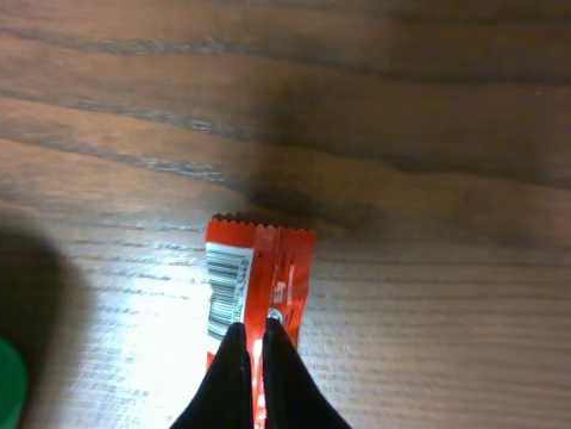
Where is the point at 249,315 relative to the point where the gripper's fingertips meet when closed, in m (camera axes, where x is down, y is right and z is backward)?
(-0.004, -0.001, -0.020)

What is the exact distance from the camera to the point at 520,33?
11.6cm

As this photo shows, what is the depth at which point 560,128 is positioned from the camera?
0.394 feet

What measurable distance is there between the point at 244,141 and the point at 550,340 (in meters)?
0.12

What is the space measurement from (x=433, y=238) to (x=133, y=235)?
0.312ft

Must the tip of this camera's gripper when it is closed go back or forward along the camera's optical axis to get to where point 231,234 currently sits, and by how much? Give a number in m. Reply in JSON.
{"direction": "forward", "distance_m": 0.021}

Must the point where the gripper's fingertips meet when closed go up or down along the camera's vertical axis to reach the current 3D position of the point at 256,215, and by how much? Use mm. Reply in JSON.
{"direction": "up", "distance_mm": 34}

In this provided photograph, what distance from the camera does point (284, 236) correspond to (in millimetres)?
117

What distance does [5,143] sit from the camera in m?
0.12

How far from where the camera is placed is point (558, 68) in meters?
0.12

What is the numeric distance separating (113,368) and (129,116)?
0.283ft

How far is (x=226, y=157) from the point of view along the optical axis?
11.9cm

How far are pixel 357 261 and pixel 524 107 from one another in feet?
0.22

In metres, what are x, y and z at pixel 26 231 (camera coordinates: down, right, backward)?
(0.006, -0.087, -0.121)

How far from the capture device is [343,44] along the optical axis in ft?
0.38

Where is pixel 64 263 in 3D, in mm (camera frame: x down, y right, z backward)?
(17, -74, -123)

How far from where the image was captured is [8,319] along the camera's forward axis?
0.412 feet

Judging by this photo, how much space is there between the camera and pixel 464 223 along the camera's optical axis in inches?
4.89

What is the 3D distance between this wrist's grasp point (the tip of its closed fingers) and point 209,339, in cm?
3.3

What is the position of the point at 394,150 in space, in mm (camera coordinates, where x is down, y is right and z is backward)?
(-19, 32, -120)

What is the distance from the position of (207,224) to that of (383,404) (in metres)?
0.08

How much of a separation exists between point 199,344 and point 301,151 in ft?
0.24
